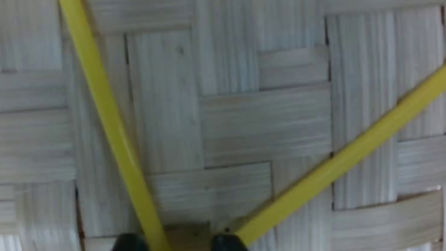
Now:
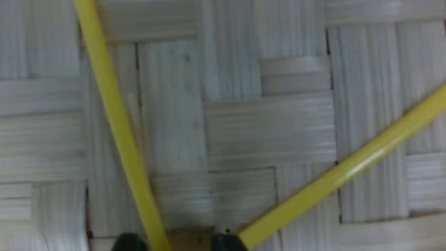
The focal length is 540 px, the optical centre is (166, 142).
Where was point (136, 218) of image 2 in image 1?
moved
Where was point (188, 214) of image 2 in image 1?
moved
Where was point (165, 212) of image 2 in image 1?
moved
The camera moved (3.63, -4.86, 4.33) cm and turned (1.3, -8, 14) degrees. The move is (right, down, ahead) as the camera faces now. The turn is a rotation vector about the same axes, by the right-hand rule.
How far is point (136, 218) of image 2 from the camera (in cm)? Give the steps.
Match in image 1: it moved, so can't triangulate
Estimated depth ≈ 12.3 cm
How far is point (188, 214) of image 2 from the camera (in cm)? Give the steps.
Match in image 1: it moved, so can't triangulate
Estimated depth ≈ 12.2 cm
